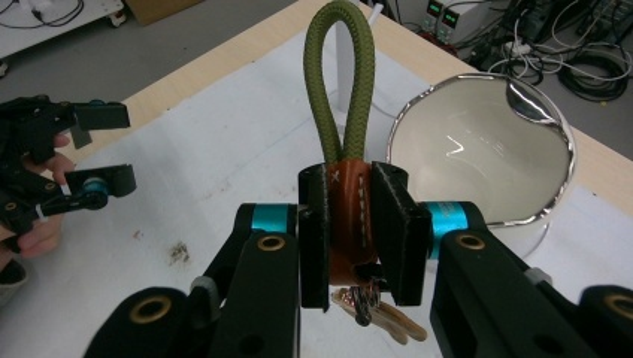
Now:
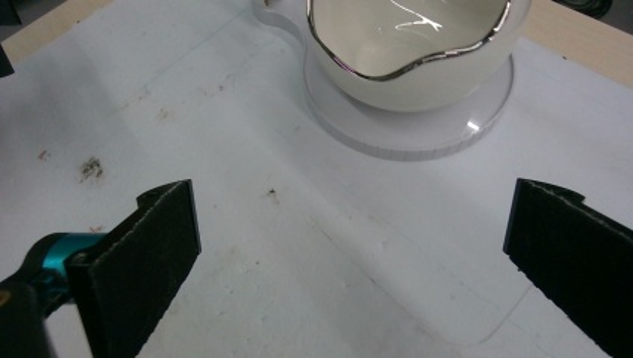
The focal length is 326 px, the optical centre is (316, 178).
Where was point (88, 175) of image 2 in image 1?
[176, 259]
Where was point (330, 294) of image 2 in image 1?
out of view
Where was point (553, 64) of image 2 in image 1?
[584, 199]
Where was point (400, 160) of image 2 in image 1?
hidden
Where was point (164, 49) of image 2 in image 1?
[243, 145]
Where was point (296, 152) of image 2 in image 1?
hidden
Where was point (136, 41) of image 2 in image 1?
[218, 133]
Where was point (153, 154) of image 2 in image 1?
hidden
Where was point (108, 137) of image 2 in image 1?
[193, 225]
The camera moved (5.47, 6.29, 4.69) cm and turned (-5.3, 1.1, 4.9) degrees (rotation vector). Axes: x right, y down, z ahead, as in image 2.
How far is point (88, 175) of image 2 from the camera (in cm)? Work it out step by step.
Same point in image 1: (176, 259)
Lens distortion: small
With the camera's turn undone = (176, 259) rotated by (5.3, -1.1, -4.9) degrees = (178, 240)
Shift in x = 178 − 88 = 90 px
Pixels from centre = 178 − 316 = -138 px
Depth = (focal length × move right − pixels from centre × move ahead) ÷ shift = (326 × 5.47 − (-138) × 4.69) ÷ 90 = (1783.22 − (-647.22)) ÷ 90 = 2430.44 ÷ 90 = 27.0 cm
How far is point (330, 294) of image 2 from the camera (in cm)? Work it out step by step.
Same point in image 1: out of view, so can't triangulate
Depth by eye ≈ 20.9 cm
